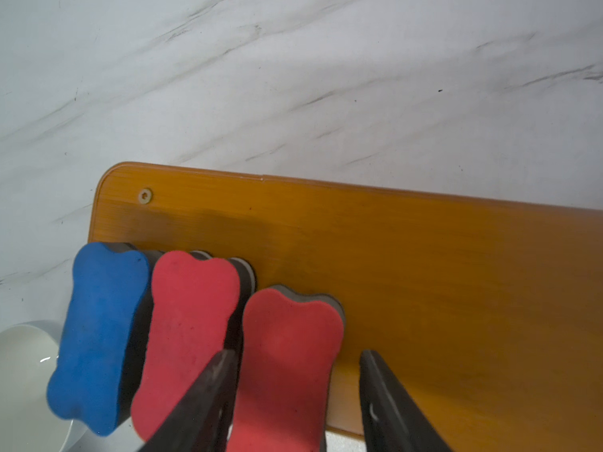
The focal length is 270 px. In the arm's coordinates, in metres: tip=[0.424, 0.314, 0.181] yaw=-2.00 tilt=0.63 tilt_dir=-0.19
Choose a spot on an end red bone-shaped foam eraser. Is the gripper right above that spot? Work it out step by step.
End red bone-shaped foam eraser: pixel (288, 338)
Where the gripper would land: (299, 363)
Offset right in the image ~ -0.003 m
Offset up in the image ~ 0.007 m
Image right, in the arm's axes = (cos(yaw), sin(yaw)) = (cos(-2.00), sin(-2.00)) = (-0.416, -0.909)
Image up, in the arm's axes = (-sin(yaw), cos(yaw)) = (0.909, -0.416)
Move = offset right * image right + offset up * image up = -0.003 * (-0.416, -0.909) + 0.007 * (0.909, -0.416) = (0.008, 0.000) m
New position = tip + move = (0.424, 0.314) + (0.008, 0.000) = (0.432, 0.314) m
Length of the move = sqrt(0.008**2 + 0.000**2) = 0.008 m
Lined up (within 0.02 m)? 0.008 < 0.02, so yes
